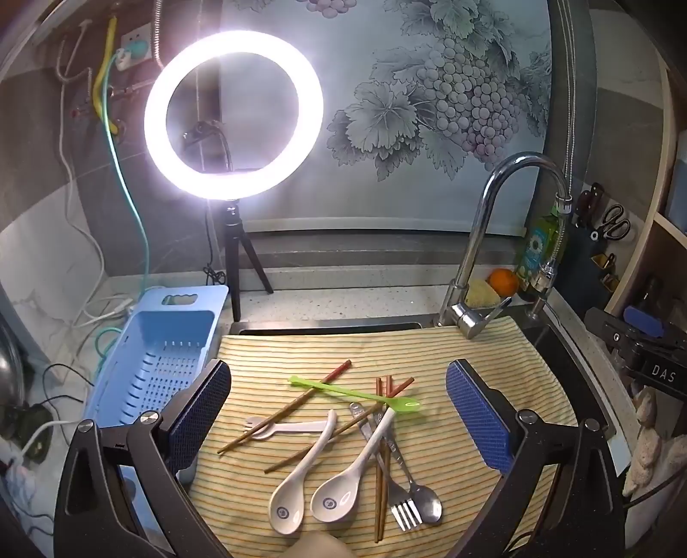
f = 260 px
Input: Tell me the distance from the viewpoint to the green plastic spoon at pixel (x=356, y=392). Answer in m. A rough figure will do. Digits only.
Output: 0.31
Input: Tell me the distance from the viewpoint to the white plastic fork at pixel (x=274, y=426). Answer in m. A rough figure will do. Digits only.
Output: 0.28
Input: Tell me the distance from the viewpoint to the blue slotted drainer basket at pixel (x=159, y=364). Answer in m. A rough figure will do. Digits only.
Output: 0.36
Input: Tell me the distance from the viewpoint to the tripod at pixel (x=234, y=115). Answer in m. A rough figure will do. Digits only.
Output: 0.38
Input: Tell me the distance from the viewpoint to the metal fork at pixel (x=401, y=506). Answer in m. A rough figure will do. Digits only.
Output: 0.20
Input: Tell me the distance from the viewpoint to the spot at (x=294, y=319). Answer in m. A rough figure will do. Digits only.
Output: 0.49
